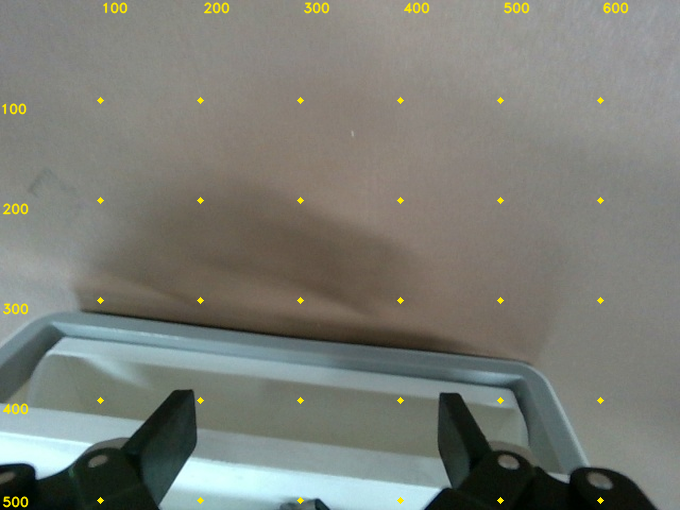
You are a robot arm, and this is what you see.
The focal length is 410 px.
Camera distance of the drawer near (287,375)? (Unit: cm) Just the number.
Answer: 21.3
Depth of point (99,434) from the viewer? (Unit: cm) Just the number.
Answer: 16.6
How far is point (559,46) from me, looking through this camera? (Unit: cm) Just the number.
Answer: 14.7
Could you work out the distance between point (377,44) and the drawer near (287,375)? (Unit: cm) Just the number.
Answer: 15.9
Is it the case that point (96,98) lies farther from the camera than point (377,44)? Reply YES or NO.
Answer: YES.
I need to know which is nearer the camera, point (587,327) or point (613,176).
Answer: point (613,176)
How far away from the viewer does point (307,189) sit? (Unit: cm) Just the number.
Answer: 18.8
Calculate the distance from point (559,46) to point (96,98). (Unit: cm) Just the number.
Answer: 18.8
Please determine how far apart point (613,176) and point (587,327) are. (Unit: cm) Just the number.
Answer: 8.1
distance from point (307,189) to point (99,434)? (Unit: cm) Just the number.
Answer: 13.4
